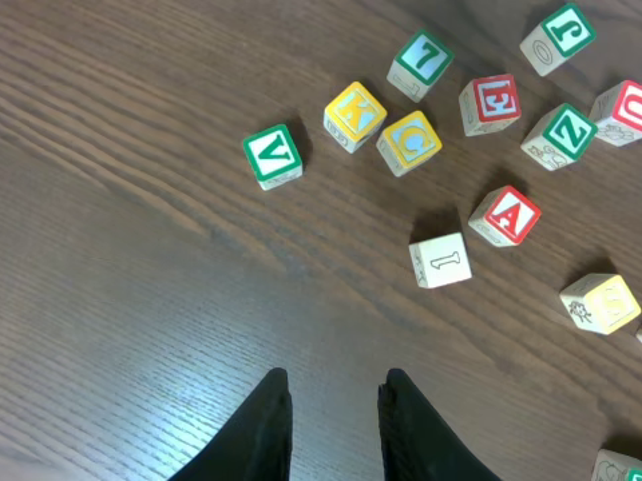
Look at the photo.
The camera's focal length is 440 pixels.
[request] How far apart are the fingertips and the white cube?
[a] 196 mm [b] 116 mm
[reply] [a]
